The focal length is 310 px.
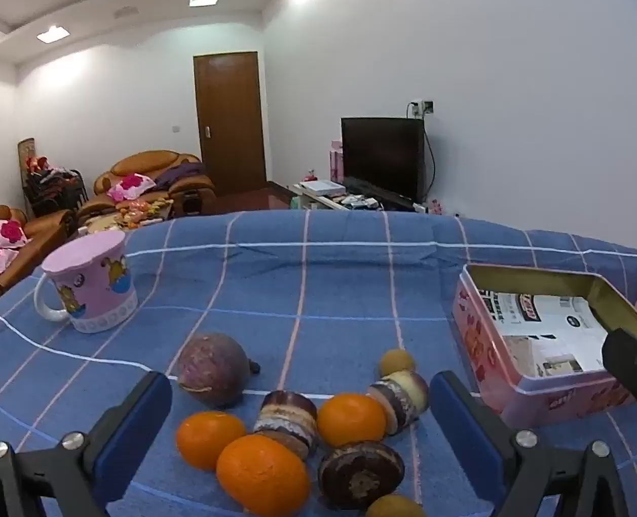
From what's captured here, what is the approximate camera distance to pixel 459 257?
311 mm

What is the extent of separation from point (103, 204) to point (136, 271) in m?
2.996

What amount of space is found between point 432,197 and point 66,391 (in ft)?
5.635

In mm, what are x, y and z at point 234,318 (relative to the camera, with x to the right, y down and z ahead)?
(-77, 55, 277)

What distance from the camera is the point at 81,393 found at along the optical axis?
0.567 feet

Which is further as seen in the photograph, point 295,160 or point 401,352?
point 295,160

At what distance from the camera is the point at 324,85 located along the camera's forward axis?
2.436 meters

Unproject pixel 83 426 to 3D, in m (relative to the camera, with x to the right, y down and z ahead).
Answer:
(-0.164, 0.114, 0.146)

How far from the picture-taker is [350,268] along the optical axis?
0.319m

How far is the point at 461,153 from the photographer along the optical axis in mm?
1351

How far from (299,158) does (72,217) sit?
102.77 inches

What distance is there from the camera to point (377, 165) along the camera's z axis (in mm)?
1781

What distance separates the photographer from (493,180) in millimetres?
1213

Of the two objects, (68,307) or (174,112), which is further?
(174,112)

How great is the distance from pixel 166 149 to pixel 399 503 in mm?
4332

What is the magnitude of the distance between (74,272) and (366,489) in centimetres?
29.1

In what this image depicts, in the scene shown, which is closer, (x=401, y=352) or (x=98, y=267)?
(x=401, y=352)

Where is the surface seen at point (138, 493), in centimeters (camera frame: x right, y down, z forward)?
(-10.0, 13.1, 11.4)

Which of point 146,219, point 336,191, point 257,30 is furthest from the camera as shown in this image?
point 257,30

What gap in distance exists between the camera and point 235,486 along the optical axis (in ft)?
0.346

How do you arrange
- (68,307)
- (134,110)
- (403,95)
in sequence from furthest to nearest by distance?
(134,110), (403,95), (68,307)

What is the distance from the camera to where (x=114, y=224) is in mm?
1680

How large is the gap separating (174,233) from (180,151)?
3961mm
